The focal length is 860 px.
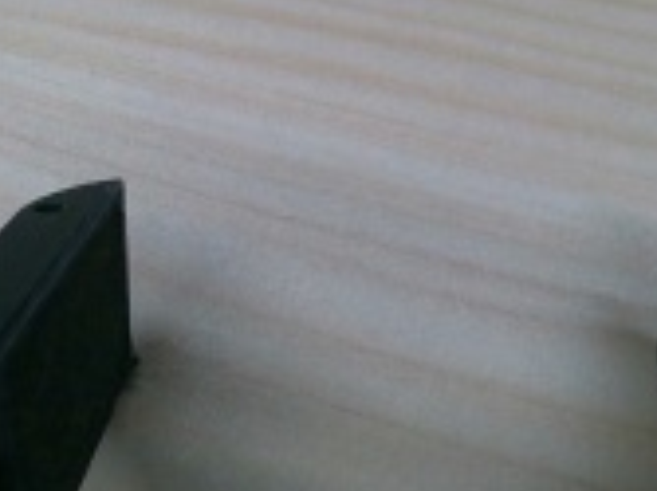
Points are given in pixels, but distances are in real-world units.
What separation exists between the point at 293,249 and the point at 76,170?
33 mm

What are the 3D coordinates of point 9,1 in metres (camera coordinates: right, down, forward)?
(-0.050, -0.039, 0.131)

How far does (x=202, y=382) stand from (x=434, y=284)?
32 millimetres

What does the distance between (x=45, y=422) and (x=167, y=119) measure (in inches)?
2.42

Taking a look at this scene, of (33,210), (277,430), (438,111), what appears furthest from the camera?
(438,111)

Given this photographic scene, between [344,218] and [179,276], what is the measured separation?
0.02 meters

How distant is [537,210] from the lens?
0.382 feet

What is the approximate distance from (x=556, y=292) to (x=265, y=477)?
0.04m

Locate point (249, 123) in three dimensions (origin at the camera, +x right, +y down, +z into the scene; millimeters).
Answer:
(-11, -18, 122)

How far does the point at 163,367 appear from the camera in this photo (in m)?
0.11

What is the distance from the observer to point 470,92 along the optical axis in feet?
0.41

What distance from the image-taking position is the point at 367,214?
11.6cm

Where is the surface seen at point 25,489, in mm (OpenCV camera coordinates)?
(-23, 18, 66)

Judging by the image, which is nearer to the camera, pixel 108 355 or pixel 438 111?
pixel 108 355

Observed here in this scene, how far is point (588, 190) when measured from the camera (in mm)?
118

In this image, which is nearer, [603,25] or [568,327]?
[568,327]

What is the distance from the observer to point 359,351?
0.11m

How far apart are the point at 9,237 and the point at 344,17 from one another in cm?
7.2

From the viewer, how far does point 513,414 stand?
104 millimetres

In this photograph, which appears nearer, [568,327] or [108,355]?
[108,355]

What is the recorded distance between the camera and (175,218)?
0.12m

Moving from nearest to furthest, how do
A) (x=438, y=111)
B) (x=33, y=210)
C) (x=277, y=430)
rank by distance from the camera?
(x=33, y=210) < (x=277, y=430) < (x=438, y=111)

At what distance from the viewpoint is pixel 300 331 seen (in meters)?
0.11
